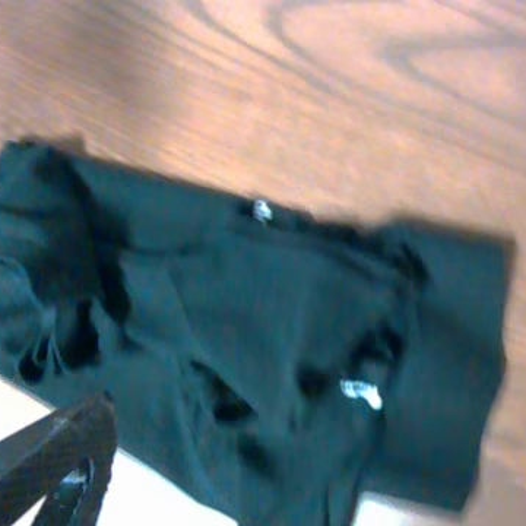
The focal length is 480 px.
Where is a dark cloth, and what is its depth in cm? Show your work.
Pixel: (151, 290)
Opposite edges: (186, 489), (248, 199)
Size in pixels = sqrt((248 - 186)**2 + (489 - 199)**2) = 297 px
Actual size ~ 22.1 cm
Depth = focal length * actual size / size in pixels = 480 * 22.1 / 297 = 35.7 cm
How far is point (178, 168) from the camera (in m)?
0.388
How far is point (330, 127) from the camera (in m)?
0.364
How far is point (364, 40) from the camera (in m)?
0.365
